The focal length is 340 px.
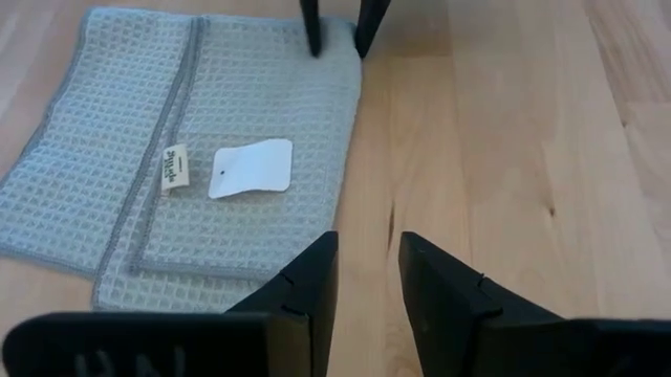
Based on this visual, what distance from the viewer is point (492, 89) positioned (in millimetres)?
221

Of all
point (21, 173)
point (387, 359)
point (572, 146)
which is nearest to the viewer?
point (387, 359)

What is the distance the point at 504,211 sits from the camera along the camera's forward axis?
0.622 feet

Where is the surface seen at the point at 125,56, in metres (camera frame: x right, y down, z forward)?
(-0.169, -0.108, 0.267)

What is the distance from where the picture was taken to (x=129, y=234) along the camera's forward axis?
0.682 feet

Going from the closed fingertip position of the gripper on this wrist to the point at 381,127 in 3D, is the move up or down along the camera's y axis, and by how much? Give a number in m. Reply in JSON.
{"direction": "up", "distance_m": 0.061}

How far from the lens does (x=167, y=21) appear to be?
27.5cm

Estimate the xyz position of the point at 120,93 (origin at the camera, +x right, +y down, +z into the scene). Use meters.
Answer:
(-0.164, -0.074, 0.253)

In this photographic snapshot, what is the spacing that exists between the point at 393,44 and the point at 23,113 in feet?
0.93

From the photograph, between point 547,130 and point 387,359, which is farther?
point 547,130

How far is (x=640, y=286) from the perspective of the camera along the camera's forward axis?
16.8cm

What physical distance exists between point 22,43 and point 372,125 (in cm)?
30.9

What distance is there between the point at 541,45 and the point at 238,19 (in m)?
0.22

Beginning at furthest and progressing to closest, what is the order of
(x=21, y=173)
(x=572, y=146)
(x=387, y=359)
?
(x=21, y=173) → (x=572, y=146) → (x=387, y=359)

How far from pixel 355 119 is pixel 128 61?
7.49 inches

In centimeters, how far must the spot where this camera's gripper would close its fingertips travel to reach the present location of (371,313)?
8.0

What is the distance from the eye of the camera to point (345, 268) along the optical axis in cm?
18.6

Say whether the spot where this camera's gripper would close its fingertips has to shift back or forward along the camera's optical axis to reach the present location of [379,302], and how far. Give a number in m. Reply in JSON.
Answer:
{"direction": "forward", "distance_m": 0.069}

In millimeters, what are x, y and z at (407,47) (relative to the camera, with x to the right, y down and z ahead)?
(49, -103, 241)

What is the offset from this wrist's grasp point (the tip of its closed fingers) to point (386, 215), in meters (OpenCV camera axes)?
(0.017, -0.006, 0.086)

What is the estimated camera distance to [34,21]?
296 mm

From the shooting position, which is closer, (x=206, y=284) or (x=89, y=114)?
(x=206, y=284)

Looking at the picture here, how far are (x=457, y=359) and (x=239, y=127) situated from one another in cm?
20.1

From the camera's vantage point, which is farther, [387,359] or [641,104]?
[641,104]

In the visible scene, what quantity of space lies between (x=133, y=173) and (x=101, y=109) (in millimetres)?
67

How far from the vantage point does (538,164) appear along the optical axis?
0.20 metres

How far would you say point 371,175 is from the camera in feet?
0.68
